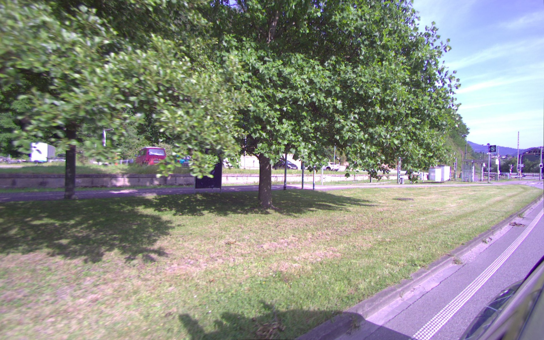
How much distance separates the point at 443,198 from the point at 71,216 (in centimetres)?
1579

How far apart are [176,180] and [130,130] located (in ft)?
72.7

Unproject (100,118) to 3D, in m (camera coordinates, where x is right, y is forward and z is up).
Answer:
(-1.41, 2.37, 0.39)

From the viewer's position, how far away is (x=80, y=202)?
32.0 feet

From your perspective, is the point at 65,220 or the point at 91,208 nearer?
the point at 65,220

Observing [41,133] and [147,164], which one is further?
[147,164]

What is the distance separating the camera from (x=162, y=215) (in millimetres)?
8976

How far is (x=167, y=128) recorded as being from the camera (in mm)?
2476

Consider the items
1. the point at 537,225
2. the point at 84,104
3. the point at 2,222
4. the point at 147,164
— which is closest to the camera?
the point at 84,104

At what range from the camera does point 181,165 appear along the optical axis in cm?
266

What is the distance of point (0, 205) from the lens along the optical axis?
8621 millimetres

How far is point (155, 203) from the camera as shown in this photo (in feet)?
34.8

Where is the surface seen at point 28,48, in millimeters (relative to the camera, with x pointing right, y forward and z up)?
(-1914, 2245, 912)

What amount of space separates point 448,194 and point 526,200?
3.91m

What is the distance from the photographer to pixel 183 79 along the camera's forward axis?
2727 millimetres

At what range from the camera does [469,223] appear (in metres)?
7.37

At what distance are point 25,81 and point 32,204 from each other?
8873 millimetres

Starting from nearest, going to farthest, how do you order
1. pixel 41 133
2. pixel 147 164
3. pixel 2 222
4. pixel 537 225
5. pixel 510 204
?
1. pixel 41 133
2. pixel 2 222
3. pixel 537 225
4. pixel 510 204
5. pixel 147 164

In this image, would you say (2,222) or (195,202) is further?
(195,202)

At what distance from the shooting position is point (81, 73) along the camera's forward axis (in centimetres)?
247

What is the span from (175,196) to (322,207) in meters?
6.14

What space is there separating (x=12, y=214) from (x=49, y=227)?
198 cm

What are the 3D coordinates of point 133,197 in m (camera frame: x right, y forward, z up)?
(-5.34, 11.10, -1.18)
